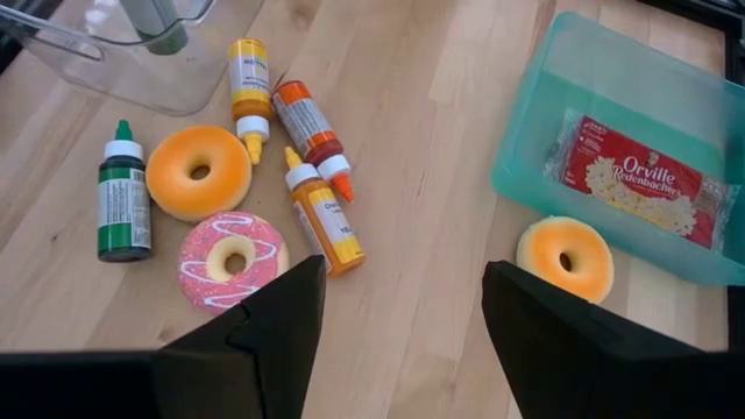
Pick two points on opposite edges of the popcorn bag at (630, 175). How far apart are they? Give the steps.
Real size ≈ 17.5 cm
Opposite edges: (557, 142), (722, 217)
Size in pixels = √((722 − 557)² + (217 − 142)²) = 181 px
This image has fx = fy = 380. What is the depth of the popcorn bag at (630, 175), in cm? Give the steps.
Distance from the camera = focal length × real size ÷ size in pixels = 380 × 17.5 ÷ 181 = 36.7 cm
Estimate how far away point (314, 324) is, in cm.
9.3
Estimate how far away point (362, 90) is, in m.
0.384
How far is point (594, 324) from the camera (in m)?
0.066
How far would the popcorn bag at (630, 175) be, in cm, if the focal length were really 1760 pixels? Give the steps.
Distance from the camera = focal length × real size ÷ size in pixels = 1760 × 17.5 ÷ 181 = 170.2 cm
